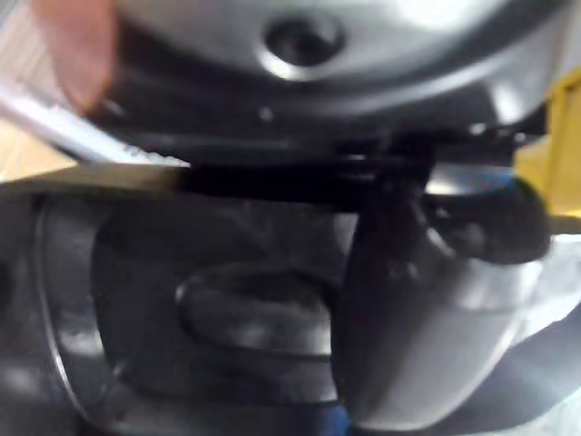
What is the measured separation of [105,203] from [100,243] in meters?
0.02

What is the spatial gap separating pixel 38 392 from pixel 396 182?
0.17 m

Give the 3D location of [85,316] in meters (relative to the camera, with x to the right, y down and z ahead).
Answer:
(-0.113, 0.044, 0.141)

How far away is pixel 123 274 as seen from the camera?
136 mm

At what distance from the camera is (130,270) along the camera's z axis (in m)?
0.13

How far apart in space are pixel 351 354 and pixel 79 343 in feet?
0.49

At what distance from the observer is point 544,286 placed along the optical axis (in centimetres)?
11.4

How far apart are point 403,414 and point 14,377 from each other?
0.506 ft

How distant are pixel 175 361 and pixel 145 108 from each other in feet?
0.47

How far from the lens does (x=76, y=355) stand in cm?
13.8

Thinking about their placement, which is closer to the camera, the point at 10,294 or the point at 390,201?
the point at 390,201

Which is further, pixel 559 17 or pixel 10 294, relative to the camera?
pixel 10 294

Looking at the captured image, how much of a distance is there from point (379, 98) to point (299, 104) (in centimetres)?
1.3

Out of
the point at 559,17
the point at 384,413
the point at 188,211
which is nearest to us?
the point at 559,17

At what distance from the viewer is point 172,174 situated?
3.06 inches

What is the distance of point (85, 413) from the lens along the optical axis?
0.465ft

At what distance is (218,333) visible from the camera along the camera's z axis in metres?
0.14

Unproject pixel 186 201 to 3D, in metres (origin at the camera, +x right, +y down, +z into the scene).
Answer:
(-0.030, -0.008, 0.071)

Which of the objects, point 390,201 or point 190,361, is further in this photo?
point 190,361

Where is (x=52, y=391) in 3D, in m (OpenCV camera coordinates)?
(-0.118, 0.075, 0.125)

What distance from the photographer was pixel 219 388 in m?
0.14

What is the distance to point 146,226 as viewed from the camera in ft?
0.38

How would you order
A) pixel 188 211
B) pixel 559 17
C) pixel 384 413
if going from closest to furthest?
pixel 559 17 → pixel 384 413 → pixel 188 211
